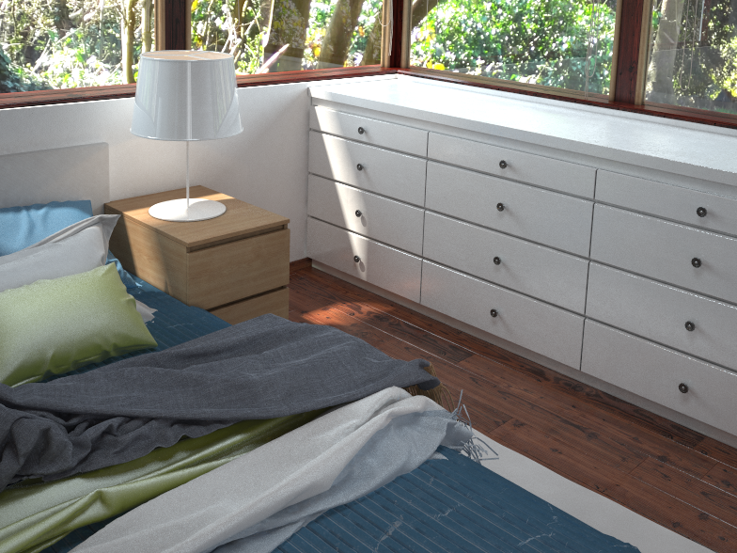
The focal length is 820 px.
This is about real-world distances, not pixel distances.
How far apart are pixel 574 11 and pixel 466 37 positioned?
0.63 m

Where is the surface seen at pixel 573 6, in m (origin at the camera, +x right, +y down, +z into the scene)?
(0.90, -1.17, 3.42)

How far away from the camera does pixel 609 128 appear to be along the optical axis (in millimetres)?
3021

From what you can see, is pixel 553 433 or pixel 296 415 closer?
pixel 296 415

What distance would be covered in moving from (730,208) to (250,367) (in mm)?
1482

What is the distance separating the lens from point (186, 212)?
307 centimetres

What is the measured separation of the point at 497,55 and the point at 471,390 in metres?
1.65

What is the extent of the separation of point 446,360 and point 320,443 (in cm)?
128

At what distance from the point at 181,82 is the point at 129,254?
0.70 m

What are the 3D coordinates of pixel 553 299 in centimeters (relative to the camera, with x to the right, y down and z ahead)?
(67, 8, 303)

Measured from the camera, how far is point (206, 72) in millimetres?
2810

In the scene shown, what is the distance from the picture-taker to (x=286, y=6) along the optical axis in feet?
12.1

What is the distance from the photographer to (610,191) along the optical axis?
274 cm

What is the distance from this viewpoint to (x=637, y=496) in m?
2.47

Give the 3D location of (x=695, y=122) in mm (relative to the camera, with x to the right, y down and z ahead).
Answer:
(1264, -581, 3071)

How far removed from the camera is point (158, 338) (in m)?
2.63

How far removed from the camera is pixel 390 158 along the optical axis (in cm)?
346

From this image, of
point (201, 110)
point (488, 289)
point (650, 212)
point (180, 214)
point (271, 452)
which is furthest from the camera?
point (488, 289)

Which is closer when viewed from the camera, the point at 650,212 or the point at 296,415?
the point at 296,415

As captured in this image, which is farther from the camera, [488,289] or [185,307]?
[488,289]

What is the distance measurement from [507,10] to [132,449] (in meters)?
2.65

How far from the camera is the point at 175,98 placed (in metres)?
2.80

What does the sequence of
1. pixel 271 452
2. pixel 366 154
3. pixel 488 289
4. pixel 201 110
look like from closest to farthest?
pixel 271 452 < pixel 201 110 < pixel 488 289 < pixel 366 154
